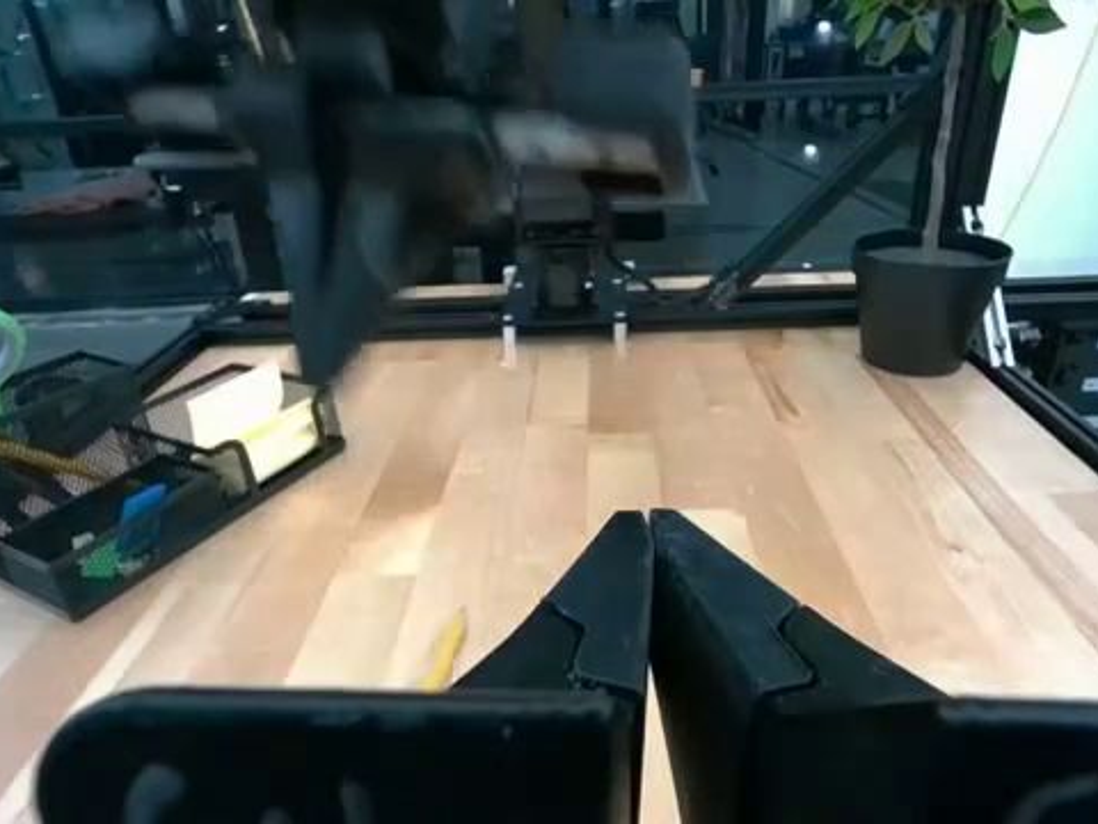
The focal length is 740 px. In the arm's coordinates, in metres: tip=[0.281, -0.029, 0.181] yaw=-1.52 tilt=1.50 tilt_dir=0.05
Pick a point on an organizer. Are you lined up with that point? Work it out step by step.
Organizer: pixel (83, 495)
Where the gripper would land if it went straight down: below the picture
Offset right in the picture ~ -0.301 m
Offset up in the picture ~ 0.286 m
Picture right, in the arm's axes = (cos(yaw), sin(yaw)) = (cos(-1.52), sin(-1.52)) = (0.051, -0.999)
Picture up, in the arm's axes = (-sin(yaw), cos(yaw)) = (0.999, 0.051)
Move = offset right * picture right + offset up * picture up = -0.301 * (0.051, -0.999) + 0.286 * (0.999, 0.051) = (0.270, 0.315) m
New position = tip + move = (0.281, -0.029) + (0.270, 0.315) = (0.551, 0.286) m
Distance to move = sqrt(0.270**2 + 0.315**2) = 0.415 m
Lined up (within 0.02 m)? 0.415 >= 0.02, so no
